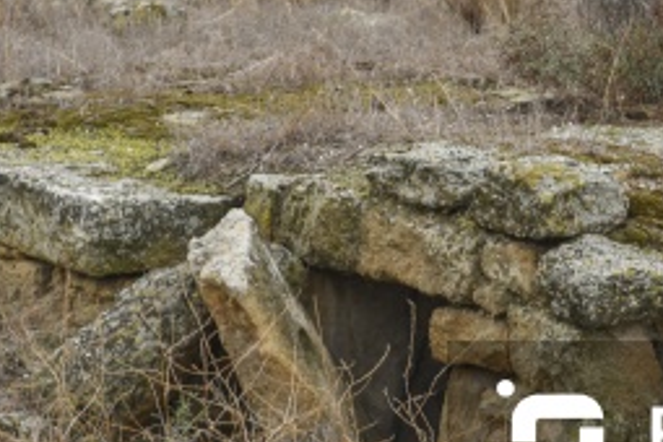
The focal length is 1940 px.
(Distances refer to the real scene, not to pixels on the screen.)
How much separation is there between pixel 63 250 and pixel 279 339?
1.17 meters

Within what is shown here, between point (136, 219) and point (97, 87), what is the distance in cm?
174

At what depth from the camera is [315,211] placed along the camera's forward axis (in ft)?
20.3

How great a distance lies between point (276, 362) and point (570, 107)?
2.01 metres

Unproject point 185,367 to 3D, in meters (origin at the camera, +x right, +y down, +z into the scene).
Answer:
(-0.43, 0.43, 5.72)

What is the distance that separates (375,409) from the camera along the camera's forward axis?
6.13m

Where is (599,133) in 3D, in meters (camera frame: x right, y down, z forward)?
(0.91, -0.30, 6.57)

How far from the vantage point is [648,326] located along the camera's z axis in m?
5.61

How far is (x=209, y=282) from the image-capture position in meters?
5.55

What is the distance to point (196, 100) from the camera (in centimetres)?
759

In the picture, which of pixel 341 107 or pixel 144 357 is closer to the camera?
pixel 144 357

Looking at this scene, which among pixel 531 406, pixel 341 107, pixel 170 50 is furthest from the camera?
pixel 170 50

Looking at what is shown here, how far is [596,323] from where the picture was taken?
18.1 feet

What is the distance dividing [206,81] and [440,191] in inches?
86.5

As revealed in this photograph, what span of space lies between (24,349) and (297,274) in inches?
35.3

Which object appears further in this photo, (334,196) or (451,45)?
(451,45)

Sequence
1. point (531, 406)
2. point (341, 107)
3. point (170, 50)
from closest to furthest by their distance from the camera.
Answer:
point (531, 406), point (341, 107), point (170, 50)

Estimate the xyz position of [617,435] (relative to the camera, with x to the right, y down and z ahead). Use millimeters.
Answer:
(828, 621, 5589)

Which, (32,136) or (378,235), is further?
(32,136)

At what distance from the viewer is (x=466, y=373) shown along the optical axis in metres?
5.96

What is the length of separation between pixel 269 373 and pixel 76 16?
14.8 ft

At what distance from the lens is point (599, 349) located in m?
5.58

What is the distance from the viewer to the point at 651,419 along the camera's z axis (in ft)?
18.2
